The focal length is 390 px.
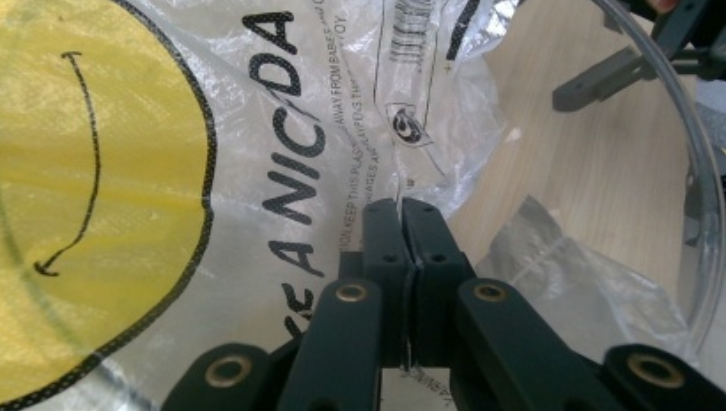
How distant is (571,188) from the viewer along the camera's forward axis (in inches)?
11.40

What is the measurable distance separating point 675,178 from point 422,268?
33.7 cm

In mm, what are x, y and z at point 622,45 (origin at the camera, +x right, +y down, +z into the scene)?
(251, -155, 372)

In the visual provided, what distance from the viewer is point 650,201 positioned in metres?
0.30

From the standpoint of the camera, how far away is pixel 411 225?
0.342 feet

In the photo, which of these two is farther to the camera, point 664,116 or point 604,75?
point 664,116

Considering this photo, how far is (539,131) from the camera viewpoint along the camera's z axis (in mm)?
308

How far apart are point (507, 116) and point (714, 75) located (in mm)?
134

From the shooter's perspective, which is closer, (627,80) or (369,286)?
(369,286)

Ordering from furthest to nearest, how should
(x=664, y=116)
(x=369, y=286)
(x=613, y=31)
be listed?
(x=613, y=31)
(x=664, y=116)
(x=369, y=286)

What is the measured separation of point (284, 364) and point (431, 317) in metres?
0.03

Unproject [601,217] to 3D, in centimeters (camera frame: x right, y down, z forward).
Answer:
(17.6, 0.8, 28.4)

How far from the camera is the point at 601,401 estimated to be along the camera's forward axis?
4.9cm

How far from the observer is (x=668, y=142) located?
0.33 metres

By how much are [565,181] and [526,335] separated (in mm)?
264

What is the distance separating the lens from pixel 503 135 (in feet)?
0.98

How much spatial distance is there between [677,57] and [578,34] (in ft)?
0.69

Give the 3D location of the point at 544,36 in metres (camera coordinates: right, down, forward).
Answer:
(0.169, -0.158, 0.358)

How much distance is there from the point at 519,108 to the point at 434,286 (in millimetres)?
275

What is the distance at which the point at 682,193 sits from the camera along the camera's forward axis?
30.7 cm

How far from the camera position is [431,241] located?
91mm

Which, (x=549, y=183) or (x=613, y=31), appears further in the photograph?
(x=613, y=31)

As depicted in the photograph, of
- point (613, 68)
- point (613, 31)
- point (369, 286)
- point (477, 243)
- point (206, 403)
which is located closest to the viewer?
point (206, 403)
